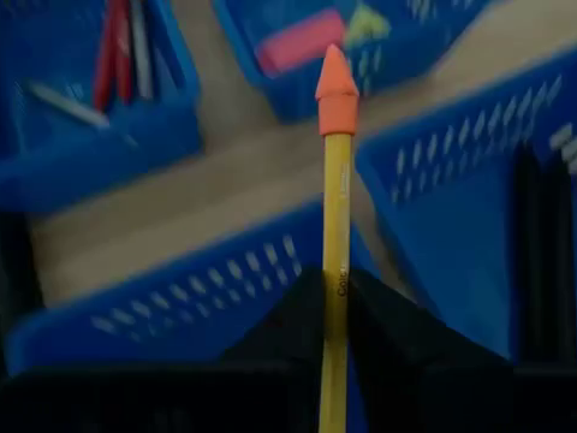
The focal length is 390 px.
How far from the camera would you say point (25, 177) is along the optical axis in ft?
0.498

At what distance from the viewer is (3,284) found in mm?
167

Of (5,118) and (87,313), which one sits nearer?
(87,313)

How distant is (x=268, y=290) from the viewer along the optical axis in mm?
171

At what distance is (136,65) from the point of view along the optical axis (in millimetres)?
210

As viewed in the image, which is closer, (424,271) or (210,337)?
(424,271)

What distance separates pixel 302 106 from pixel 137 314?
0.111m

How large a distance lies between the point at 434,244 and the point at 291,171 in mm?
76

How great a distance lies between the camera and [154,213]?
19.1 centimetres

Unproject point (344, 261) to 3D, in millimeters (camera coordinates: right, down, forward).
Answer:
(14, 11, 94)

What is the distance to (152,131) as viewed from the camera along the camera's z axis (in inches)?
6.18

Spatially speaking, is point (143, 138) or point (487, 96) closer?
point (487, 96)

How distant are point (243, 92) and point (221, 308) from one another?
4.45 inches

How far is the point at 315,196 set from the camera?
18.7cm

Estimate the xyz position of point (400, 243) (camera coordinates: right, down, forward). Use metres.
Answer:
(0.035, 0.008, 0.118)

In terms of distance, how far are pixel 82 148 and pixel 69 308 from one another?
0.060 metres

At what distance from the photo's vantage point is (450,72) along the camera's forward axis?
203mm

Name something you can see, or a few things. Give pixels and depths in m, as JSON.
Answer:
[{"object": "yellow pencil", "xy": [335, 229], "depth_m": 0.094}]
